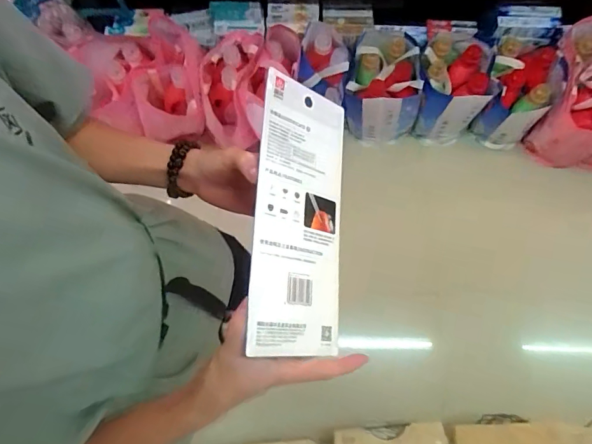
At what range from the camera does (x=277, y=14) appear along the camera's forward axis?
5.168ft

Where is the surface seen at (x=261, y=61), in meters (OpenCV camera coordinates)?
(-0.121, -0.561, 1.434)

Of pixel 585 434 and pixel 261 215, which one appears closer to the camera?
pixel 261 215

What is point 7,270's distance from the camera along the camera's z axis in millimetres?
253

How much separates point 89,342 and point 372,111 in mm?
1331

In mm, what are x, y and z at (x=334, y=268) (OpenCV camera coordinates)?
(42, 51, 448)

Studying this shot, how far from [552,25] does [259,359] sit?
1752mm

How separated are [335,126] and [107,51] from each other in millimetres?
1382

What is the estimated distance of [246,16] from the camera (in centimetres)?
158.4

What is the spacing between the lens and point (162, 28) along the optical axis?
1.507 metres

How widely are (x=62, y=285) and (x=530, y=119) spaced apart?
162.5cm

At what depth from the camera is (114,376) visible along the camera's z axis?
38.2cm

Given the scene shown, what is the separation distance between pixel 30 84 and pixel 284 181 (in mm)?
234

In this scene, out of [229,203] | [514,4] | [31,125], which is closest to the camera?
[31,125]

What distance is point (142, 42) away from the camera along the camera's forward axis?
1.558m

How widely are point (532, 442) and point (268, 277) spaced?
203.9 cm

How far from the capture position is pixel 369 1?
164.2 cm

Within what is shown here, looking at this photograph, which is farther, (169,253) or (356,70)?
(356,70)

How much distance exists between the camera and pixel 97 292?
1.126 ft

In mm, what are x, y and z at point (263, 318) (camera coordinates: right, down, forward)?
(-29, 87, 369)

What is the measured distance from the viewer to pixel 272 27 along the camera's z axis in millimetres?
1557

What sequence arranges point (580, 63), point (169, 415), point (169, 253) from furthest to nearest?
point (580, 63) → point (169, 253) → point (169, 415)

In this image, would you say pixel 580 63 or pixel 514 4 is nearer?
pixel 580 63
